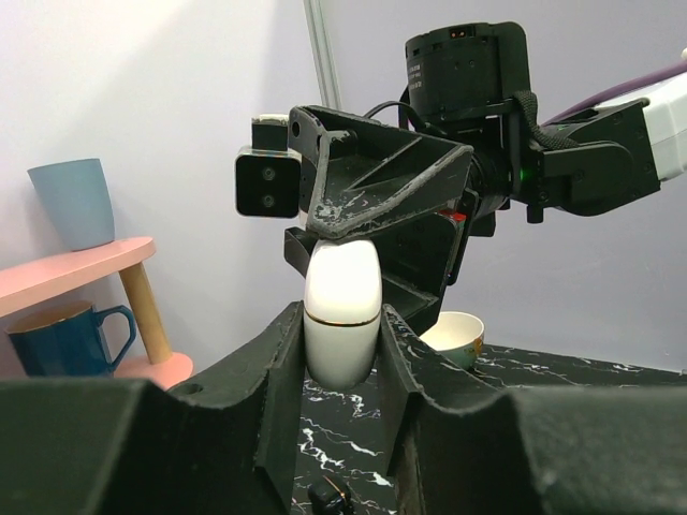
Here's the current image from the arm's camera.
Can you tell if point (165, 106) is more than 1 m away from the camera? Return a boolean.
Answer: False
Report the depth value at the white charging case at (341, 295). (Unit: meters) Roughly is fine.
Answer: Approx. 0.11 m.
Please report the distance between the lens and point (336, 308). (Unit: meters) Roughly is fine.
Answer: Approx. 0.11 m.
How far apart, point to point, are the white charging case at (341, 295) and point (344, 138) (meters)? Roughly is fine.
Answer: Approx. 0.10 m.
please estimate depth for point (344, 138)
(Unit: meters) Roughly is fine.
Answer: Approx. 0.19 m.
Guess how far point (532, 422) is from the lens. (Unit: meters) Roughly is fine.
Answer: Approx. 0.03 m.
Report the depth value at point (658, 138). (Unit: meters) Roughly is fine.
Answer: Approx. 0.25 m.
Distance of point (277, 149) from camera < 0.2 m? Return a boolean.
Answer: False
